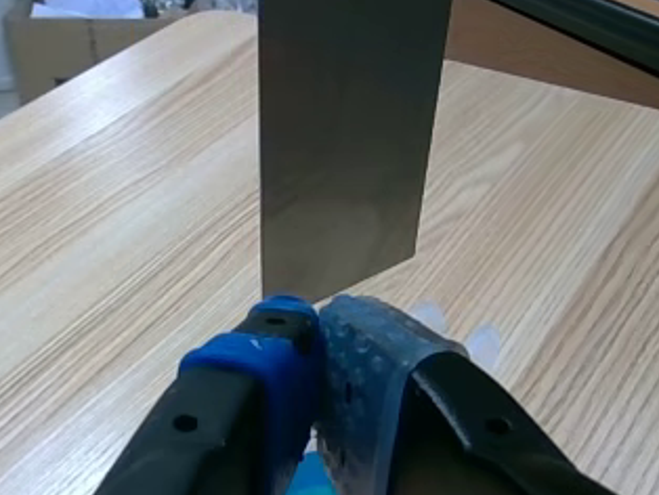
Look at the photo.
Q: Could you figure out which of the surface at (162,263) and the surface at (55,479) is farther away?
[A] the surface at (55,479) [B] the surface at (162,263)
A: [B]
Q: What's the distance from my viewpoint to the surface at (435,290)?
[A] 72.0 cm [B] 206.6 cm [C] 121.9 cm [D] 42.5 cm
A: [D]
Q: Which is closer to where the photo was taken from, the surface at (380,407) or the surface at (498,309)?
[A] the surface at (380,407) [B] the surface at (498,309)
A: [A]
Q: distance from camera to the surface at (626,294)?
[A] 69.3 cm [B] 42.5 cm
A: [B]
